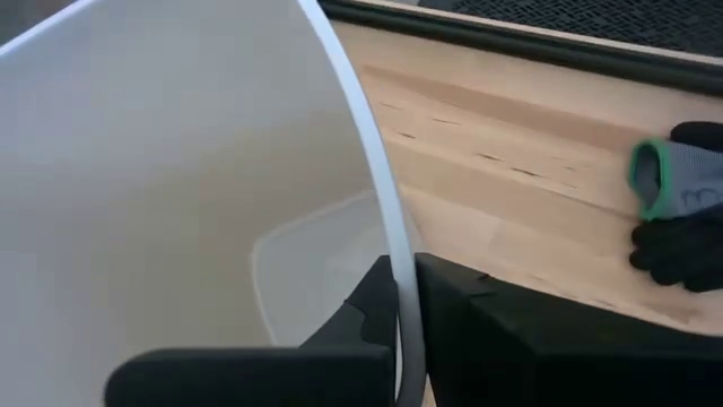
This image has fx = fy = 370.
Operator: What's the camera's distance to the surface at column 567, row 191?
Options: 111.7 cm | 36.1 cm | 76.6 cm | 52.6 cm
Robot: 36.1 cm
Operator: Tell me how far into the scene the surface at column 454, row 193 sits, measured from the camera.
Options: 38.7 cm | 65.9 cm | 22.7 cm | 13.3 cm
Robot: 38.7 cm
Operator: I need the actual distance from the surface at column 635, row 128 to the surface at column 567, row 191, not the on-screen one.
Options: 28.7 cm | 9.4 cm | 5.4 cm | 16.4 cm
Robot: 9.4 cm
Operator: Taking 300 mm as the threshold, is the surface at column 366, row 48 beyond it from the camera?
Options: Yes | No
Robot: Yes
